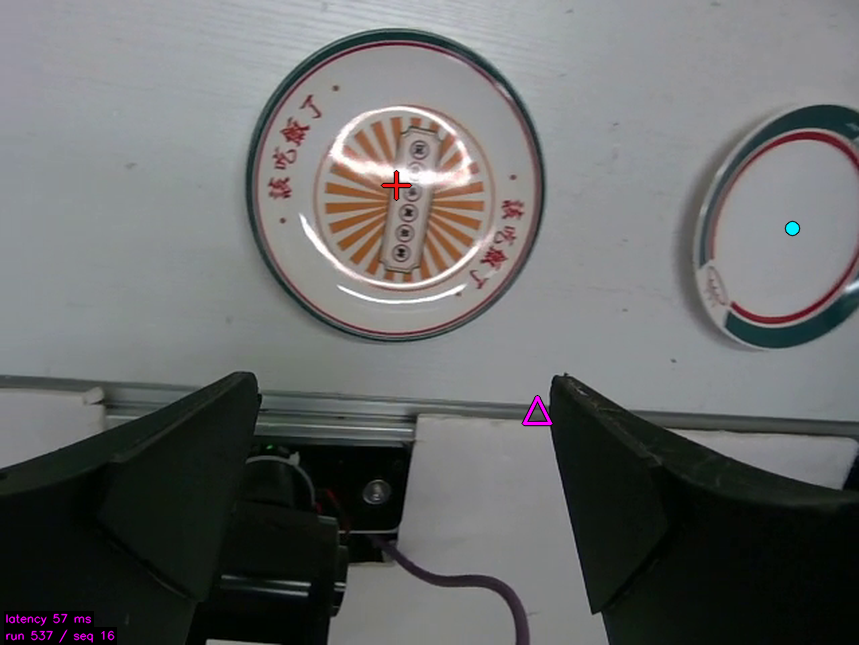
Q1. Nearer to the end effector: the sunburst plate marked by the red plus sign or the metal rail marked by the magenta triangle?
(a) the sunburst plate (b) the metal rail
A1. (a)

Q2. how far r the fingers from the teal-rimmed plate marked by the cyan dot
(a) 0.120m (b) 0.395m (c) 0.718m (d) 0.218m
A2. (b)

